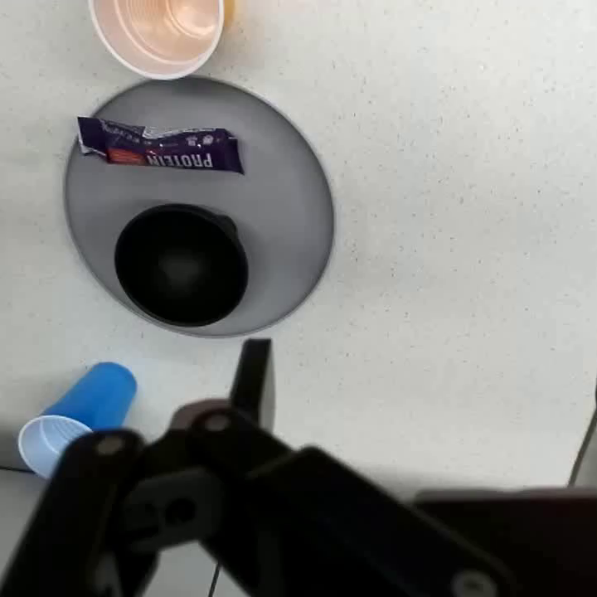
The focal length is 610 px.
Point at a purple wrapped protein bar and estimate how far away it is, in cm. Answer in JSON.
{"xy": [164, 149], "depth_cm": 53.9}
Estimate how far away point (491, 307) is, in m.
0.618
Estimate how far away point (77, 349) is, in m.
0.684
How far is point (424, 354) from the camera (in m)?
0.649
